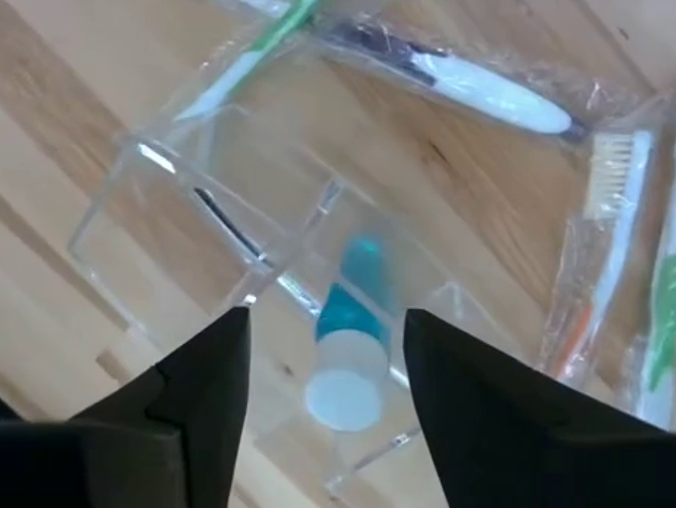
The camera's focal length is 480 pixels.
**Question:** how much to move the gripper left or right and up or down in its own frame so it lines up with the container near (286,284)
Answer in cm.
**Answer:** 0.9 centimetres to the left / 4.3 centimetres down

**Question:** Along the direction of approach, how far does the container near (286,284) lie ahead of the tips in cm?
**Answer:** 11.6 centimetres

